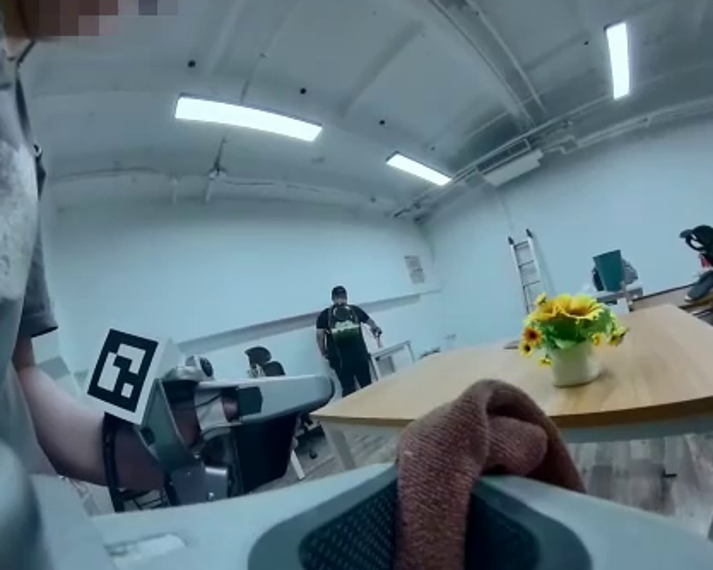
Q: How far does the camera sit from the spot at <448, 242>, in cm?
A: Its depth is about 509.2 centimeters.
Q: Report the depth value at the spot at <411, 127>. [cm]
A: Looks like 334.7 centimeters.
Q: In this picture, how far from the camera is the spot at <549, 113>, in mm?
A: It's about 3008 millimeters away.
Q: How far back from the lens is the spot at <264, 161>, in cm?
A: Depth: 319.6 centimeters.
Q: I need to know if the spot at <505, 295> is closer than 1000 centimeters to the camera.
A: yep
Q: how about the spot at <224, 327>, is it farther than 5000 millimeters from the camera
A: nope
